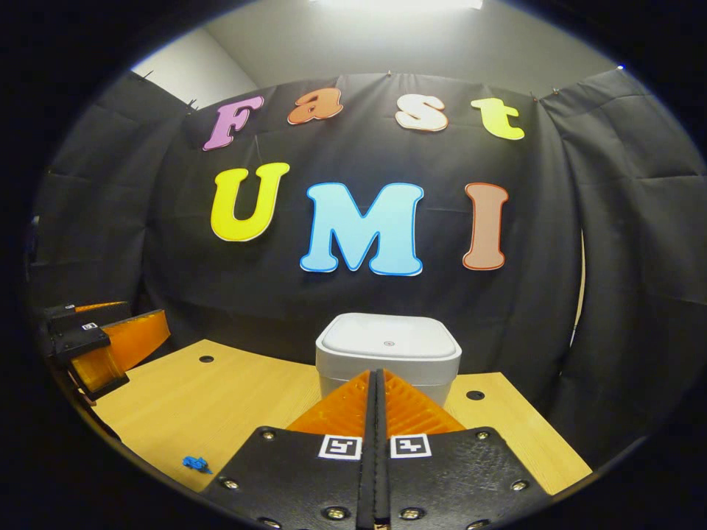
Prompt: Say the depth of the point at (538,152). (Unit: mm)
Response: 549 millimetres.

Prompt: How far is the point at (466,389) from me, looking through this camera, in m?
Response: 0.561 metres.

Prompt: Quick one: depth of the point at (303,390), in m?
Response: 0.521 metres.

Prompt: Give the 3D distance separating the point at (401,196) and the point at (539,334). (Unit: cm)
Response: 68.7 centimetres.

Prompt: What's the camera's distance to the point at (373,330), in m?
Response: 0.356 metres.

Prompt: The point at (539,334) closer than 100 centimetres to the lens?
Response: Yes.

